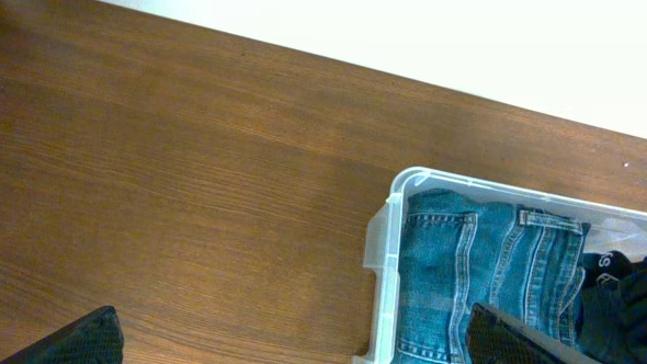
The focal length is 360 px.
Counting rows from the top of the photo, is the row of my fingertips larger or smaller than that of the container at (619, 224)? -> larger
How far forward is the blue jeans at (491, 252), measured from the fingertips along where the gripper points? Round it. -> 0.21m
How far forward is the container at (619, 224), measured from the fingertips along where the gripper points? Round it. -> 0.24m
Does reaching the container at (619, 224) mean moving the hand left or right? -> right
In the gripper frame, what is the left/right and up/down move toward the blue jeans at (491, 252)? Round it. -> right 0.19m, down 0.12m
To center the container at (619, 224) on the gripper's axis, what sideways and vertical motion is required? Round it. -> right 0.33m, down 0.11m
